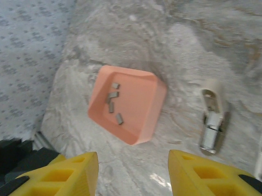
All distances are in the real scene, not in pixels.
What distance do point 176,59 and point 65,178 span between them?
271 mm

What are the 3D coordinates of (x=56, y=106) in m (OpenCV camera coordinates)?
(-0.305, 0.033, 0.644)

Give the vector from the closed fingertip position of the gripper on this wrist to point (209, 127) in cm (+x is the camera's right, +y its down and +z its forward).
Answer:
(10.4, 0.4, 12.1)

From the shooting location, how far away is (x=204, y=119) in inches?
8.61

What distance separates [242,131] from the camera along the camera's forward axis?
0.203m

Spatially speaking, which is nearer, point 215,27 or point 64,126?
point 215,27

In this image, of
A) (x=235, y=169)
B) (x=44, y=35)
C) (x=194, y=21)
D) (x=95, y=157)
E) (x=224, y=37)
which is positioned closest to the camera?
(x=235, y=169)

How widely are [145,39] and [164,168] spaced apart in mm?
269

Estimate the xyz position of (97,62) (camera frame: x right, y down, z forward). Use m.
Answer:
(-0.103, -0.108, 0.485)

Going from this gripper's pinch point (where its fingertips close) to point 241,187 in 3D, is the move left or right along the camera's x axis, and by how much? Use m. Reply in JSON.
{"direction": "right", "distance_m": 0.037}

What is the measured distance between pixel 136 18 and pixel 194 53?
20.1cm

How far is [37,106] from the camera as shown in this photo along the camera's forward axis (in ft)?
2.448

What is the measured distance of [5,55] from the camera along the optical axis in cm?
63.7

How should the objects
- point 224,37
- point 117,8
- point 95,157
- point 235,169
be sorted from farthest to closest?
point 117,8
point 224,37
point 95,157
point 235,169

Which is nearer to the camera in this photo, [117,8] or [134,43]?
[134,43]

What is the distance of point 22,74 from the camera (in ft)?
2.253

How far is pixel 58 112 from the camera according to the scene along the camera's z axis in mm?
617

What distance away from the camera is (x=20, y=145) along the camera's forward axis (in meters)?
0.205

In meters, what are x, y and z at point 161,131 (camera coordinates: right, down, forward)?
(0.053, 0.060, 0.286)

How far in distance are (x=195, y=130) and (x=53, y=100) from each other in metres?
0.617

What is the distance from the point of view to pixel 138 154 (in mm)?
311

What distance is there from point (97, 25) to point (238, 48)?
1.443 feet

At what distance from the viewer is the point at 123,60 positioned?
1.311 ft

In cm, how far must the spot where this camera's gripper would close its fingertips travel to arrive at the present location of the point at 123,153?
26.2

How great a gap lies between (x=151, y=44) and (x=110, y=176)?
0.302m

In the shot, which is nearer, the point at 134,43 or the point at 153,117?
the point at 153,117

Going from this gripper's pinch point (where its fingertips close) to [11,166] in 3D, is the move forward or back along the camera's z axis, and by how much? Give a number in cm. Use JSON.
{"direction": "forward", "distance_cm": 9.4}
